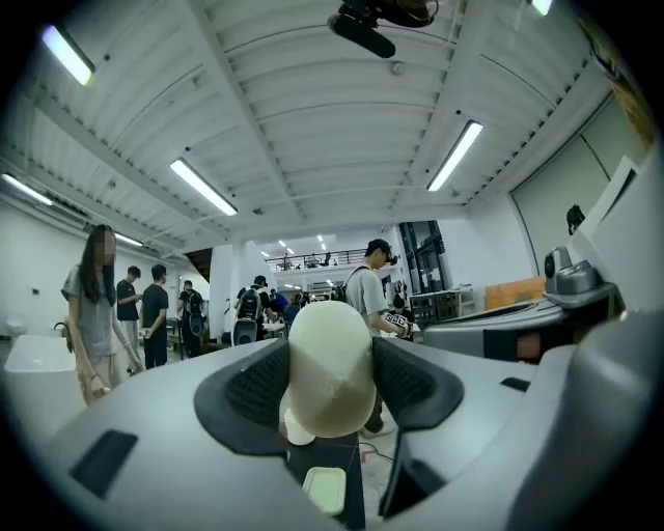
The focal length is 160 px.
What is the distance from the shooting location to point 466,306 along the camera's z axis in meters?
3.035

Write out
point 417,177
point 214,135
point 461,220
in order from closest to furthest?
point 214,135 < point 417,177 < point 461,220

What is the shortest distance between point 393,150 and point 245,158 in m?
1.983

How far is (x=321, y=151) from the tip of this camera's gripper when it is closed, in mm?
2231

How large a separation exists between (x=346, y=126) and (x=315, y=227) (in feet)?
7.167

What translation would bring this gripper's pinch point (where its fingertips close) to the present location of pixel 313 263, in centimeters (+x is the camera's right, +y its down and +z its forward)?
(-56.8, 2.6, 535.2)

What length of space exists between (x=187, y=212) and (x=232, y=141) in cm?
180.1

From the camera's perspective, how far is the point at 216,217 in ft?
8.968

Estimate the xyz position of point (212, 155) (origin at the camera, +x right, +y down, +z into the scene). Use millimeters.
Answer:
(-1488, -1354, 1469)

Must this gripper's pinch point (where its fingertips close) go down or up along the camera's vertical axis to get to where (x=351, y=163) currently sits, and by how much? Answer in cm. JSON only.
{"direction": "up", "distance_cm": 146.5}

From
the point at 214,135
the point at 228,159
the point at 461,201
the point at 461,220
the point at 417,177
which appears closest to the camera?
the point at 214,135

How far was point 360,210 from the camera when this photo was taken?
3295 mm

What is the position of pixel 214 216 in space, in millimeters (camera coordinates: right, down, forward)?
(-2202, -869, 2527)

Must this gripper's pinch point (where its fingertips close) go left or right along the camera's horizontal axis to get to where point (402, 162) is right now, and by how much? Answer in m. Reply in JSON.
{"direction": "right", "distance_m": 1.074}

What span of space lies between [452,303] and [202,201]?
231.85 inches

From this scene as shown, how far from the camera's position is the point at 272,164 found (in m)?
1.718

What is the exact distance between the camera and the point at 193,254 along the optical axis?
3.767 metres

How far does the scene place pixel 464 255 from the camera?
3514mm

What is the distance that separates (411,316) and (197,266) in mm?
5597

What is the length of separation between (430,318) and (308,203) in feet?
12.915

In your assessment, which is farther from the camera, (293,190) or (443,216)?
(443,216)

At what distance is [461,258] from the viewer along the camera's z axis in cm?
363.2

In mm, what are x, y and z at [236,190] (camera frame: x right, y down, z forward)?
(-1526, -1167, 2198)

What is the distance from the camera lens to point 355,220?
3.358 m

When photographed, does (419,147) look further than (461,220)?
No

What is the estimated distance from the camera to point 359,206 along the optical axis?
3176 mm

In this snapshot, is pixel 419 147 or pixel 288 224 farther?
pixel 288 224
